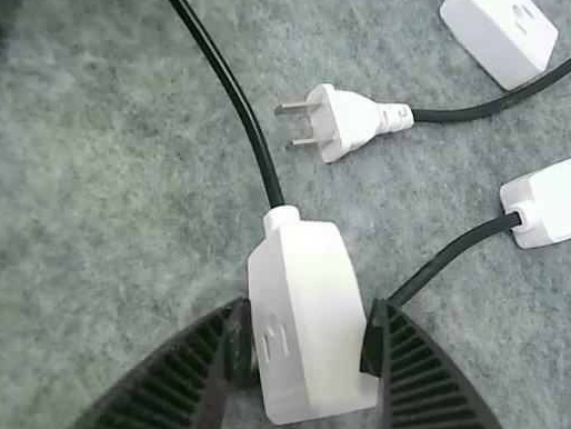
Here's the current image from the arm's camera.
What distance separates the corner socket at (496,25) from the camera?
about 0.207m
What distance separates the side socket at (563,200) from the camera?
about 0.194m
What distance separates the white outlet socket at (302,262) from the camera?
about 0.127m
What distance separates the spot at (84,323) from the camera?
about 0.124m
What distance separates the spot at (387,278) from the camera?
about 0.169m
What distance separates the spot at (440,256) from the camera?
about 0.176m
